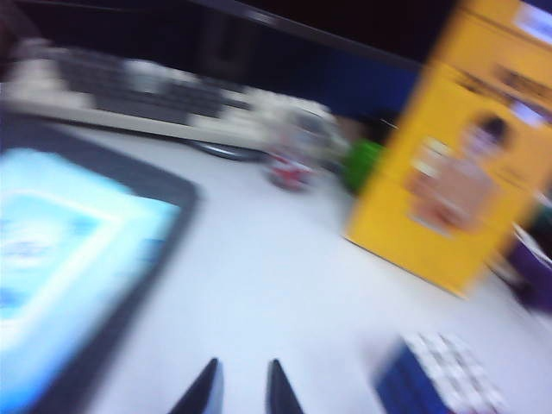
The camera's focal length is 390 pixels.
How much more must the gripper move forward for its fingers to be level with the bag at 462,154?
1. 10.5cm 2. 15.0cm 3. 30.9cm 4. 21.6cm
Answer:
3
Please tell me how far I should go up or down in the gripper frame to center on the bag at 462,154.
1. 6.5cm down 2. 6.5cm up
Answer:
1
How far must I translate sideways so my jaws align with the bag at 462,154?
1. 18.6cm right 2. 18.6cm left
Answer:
1
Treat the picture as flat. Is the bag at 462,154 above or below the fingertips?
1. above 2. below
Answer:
1
